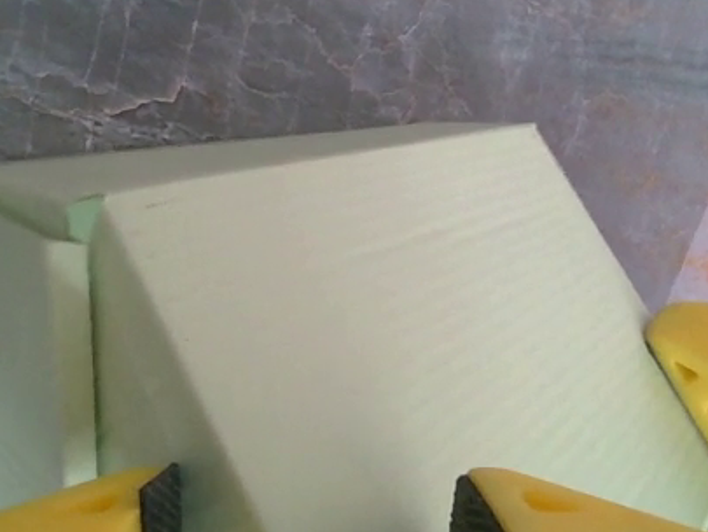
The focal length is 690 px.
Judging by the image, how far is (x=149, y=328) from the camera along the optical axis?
9.0cm

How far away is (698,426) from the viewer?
18.0 centimetres

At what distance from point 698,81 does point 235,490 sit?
488 mm

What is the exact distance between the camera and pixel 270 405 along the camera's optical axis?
0.309 feet

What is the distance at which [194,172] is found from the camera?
10.6cm

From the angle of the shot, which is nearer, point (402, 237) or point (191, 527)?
point (191, 527)

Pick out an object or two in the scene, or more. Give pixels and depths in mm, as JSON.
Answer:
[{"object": "paper box", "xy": [336, 350], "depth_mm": 107}]

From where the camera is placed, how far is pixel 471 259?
0.141m

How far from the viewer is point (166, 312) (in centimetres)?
8.9

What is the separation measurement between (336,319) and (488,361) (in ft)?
0.121

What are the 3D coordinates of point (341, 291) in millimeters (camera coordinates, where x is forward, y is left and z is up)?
(112, 2, -4)

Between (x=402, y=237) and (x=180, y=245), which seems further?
(x=402, y=237)

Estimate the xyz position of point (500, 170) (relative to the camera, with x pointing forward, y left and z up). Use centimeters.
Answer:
(16.5, -3.5, 2.3)

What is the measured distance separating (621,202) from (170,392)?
38.6cm

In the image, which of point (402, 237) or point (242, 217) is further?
point (402, 237)

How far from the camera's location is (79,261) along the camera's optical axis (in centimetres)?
9.4

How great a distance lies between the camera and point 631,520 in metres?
0.077

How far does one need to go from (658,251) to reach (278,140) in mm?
455
